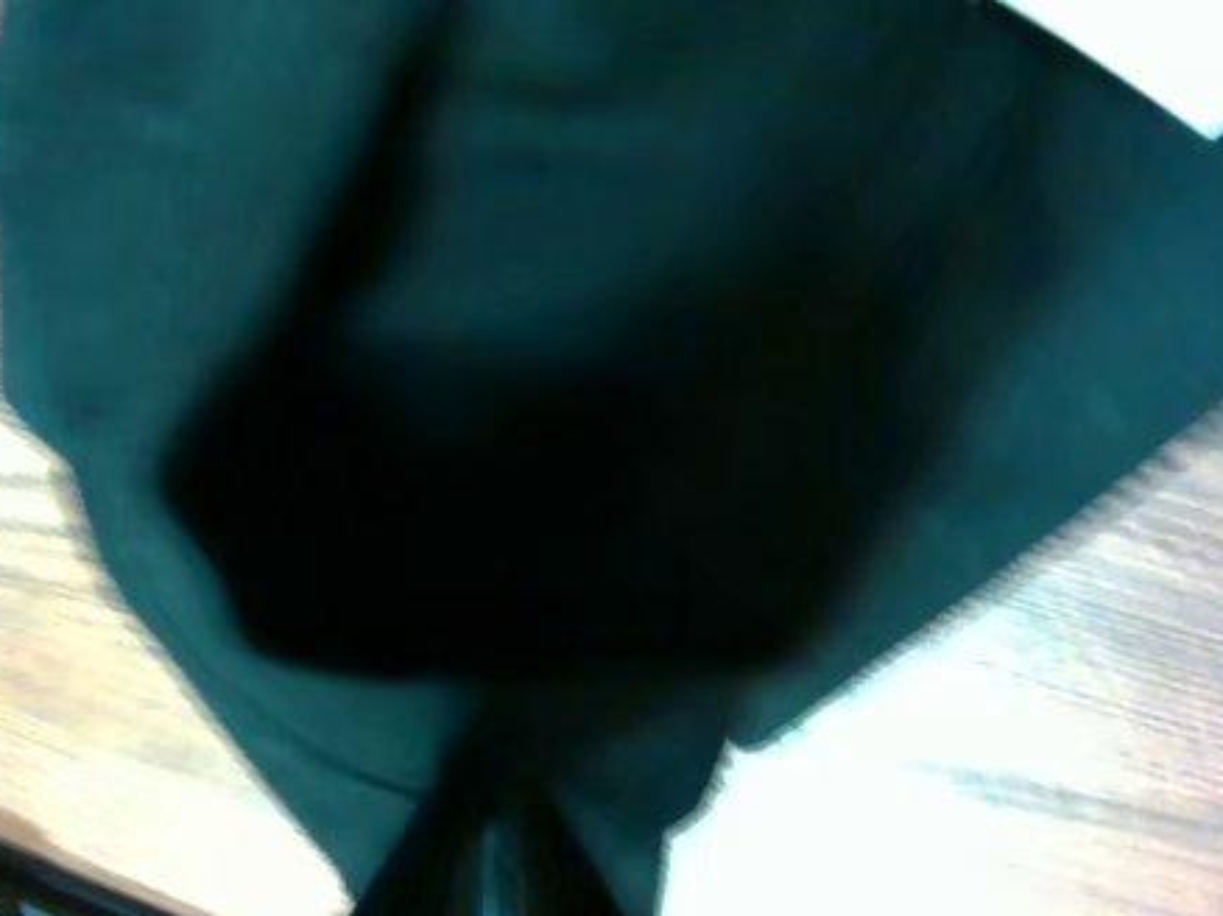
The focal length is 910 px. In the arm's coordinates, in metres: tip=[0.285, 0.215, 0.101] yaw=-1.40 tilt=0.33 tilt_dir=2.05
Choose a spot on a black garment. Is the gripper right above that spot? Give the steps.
Black garment: at (596, 333)
Where the gripper would land: (646, 434)
Gap right in the picture ≈ -0.012 m
Gap up in the picture ≈ 0.018 m
Picture right, in the arm's axes = (cos(yaw), sin(yaw)) = (cos(-1.40), sin(-1.40)) = (0.170, -0.985)
Picture up, in the arm's axes = (-sin(yaw), cos(yaw)) = (0.985, 0.170)
Move = gap right × picture right + gap up × picture up = -0.012 × (0.170, -0.985) + 0.018 × (0.985, 0.170) = (0.016, 0.015) m
New position = tip + move = (0.285, 0.215) + (0.016, 0.015) = (0.301, 0.230) m
Length of the move = √(0.016² + 0.015²) = 0.022 m
Lined up (within 0.02 m)? 0.022 ≥ 0.02, so no
